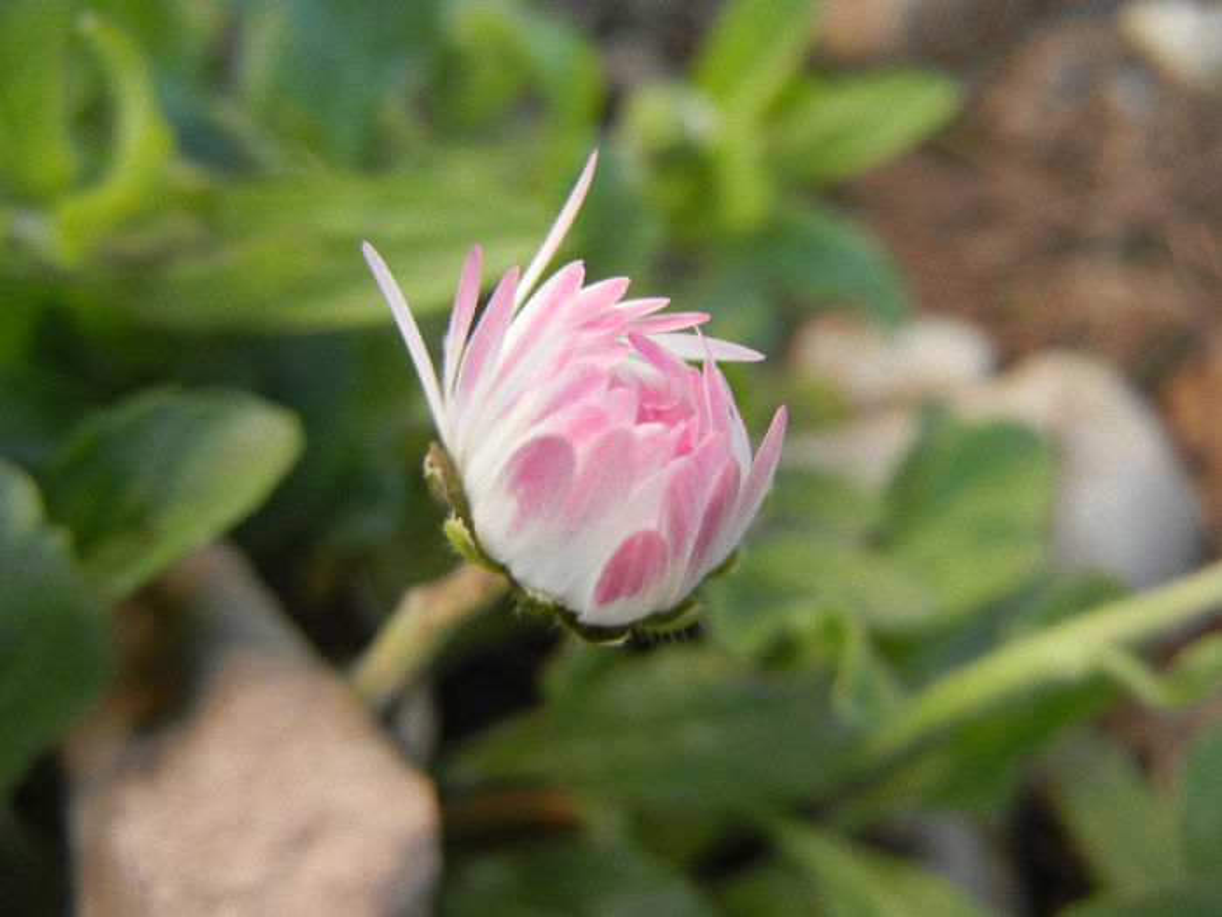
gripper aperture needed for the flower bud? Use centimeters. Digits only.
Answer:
1.1
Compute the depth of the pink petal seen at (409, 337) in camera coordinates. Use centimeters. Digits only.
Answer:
5.6
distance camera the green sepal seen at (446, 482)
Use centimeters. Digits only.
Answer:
5.8
